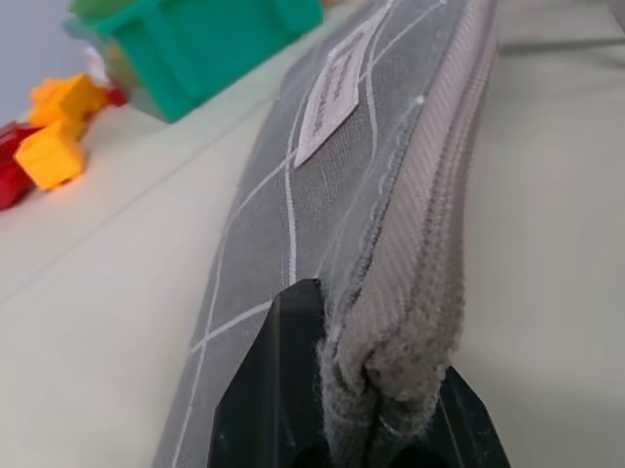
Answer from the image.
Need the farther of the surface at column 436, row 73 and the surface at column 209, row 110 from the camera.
The surface at column 209, row 110.

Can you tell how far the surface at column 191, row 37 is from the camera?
363 mm.

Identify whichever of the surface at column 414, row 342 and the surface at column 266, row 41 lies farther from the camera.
The surface at column 266, row 41.

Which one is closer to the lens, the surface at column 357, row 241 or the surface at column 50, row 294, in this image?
The surface at column 357, row 241.

